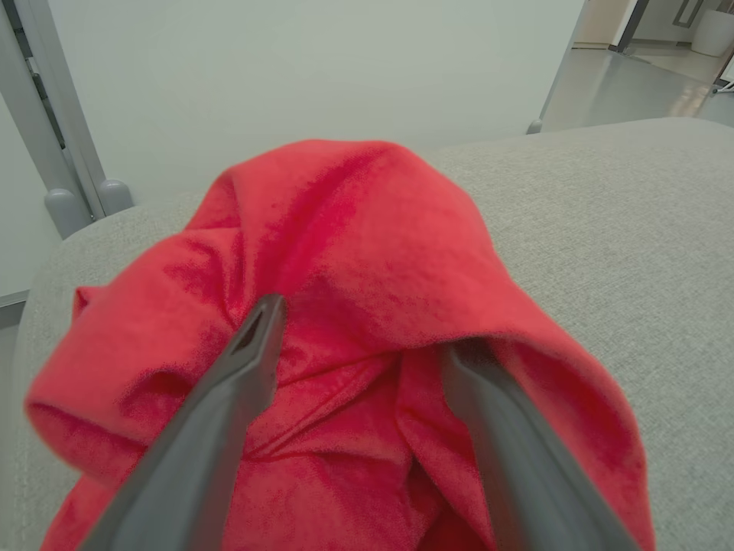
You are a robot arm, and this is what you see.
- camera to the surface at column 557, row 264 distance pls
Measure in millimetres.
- 278 millimetres
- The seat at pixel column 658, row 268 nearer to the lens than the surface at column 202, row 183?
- Yes
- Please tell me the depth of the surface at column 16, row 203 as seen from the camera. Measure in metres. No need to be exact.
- 0.48 metres
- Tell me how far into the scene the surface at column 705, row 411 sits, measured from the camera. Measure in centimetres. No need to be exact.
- 20 centimetres
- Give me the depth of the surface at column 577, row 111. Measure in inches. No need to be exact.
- 79 inches
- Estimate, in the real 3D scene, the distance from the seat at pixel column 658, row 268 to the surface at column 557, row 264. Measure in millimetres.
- 80 millimetres
